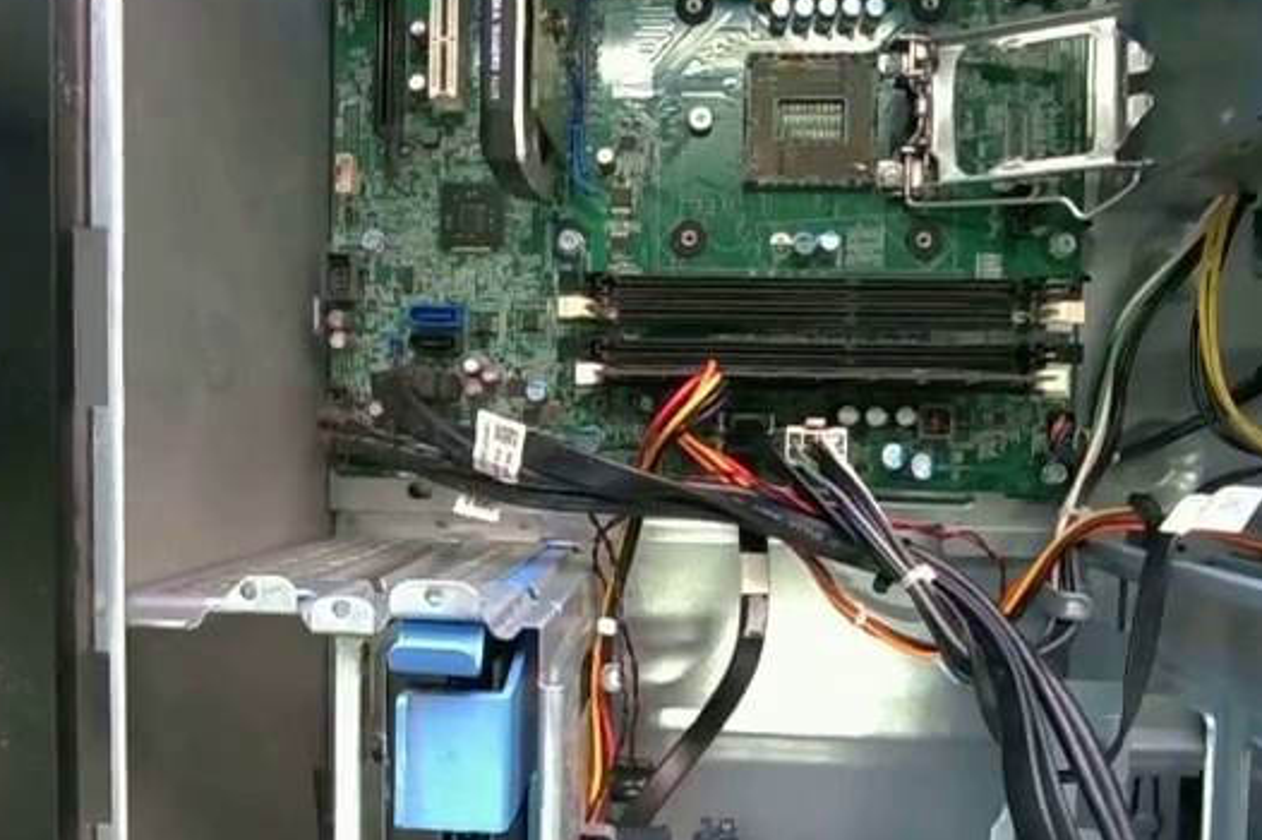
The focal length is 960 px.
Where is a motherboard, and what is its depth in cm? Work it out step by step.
Location: (776, 133)
Edges: (333, 163), (1091, 196)
Apparent size = √((1091 − 333)² + (196 − 163)²) = 759 px
Physical size ≈ 24.0 cm
Distance from the camera = focal length × physical size / apparent size = 960 × 24.0 / 759 = 30.4 cm
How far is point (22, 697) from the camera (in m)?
0.166
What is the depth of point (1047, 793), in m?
0.211
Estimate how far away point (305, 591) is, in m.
0.179
